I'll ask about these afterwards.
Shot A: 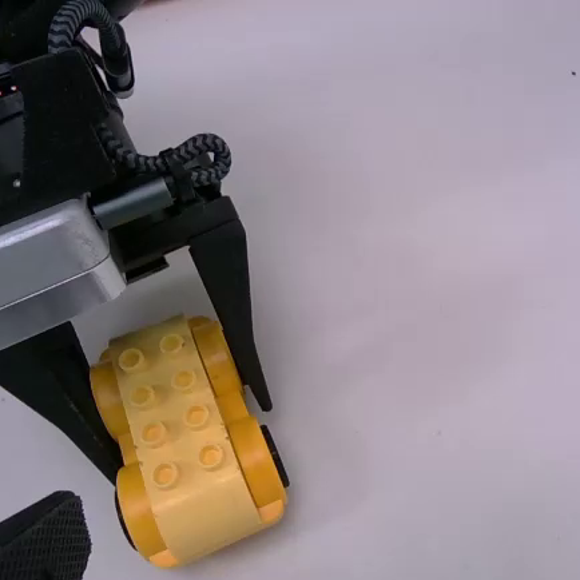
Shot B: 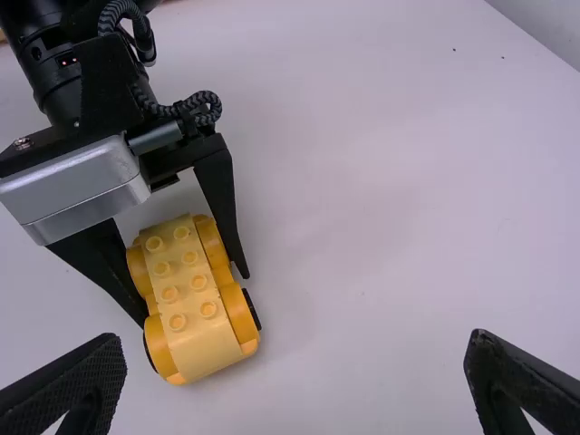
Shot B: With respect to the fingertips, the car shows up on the left side of the frame.
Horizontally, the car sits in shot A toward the left.
